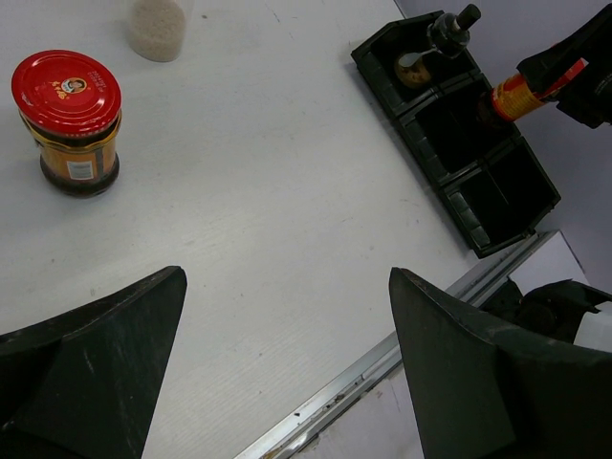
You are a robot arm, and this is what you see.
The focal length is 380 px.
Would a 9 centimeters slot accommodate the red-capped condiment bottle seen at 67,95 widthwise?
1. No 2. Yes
2
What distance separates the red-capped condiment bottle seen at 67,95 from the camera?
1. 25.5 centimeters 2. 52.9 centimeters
1
